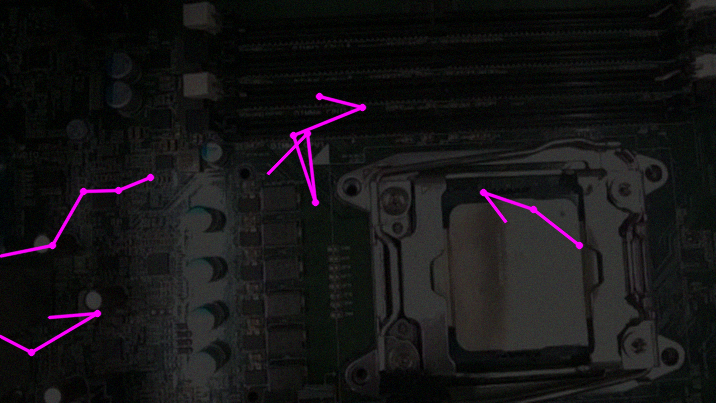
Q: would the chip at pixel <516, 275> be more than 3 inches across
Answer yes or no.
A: No
